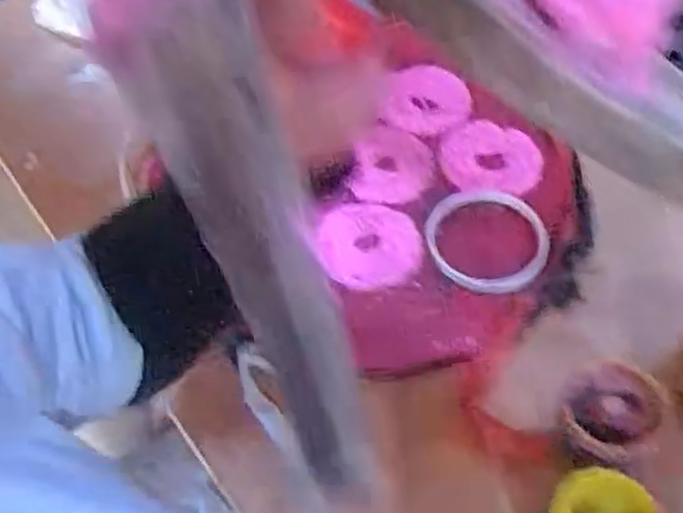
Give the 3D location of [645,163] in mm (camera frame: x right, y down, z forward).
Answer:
(85, -26, 204)

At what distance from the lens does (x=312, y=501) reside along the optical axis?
1.548 feet

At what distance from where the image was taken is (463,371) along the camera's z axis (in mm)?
500

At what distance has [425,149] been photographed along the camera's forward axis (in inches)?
24.21

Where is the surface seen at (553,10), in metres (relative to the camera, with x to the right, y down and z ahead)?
(0.057, -0.066, 0.196)

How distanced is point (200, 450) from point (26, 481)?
0.192 metres

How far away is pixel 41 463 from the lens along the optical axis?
31.5 cm

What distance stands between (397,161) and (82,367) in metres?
0.333

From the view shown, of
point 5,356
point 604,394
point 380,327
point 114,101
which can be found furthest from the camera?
point 114,101

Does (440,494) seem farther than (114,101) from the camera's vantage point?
No

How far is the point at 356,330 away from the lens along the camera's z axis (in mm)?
520

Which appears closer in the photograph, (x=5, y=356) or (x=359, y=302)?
(x=5, y=356)

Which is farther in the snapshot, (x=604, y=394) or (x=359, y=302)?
(x=359, y=302)

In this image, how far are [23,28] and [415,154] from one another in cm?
43.6

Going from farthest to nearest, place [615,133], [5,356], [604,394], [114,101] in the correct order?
[114,101] → [604,394] → [5,356] → [615,133]

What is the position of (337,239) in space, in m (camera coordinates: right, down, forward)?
(-0.003, -0.013, 0.562)

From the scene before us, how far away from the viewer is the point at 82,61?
0.709 metres

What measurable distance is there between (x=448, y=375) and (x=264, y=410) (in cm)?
12.8

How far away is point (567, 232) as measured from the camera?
58.0cm

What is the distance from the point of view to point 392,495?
46.5 cm

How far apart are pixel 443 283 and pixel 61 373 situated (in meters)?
0.284

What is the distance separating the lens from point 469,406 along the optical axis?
0.485 meters

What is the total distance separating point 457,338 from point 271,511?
0.562 feet
